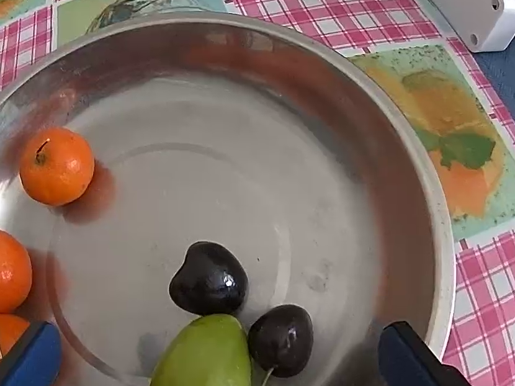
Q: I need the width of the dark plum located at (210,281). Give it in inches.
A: About 1.1 inches across.
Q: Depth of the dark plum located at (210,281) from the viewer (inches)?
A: 5.5 inches, roughly.
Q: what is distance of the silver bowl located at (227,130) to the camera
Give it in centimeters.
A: Roughly 18.4 centimeters from the viewpoint.
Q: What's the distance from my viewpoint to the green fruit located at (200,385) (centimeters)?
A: About 11.8 centimeters.
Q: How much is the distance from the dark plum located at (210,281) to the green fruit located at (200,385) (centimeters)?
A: Best guess: 3.9 centimeters.
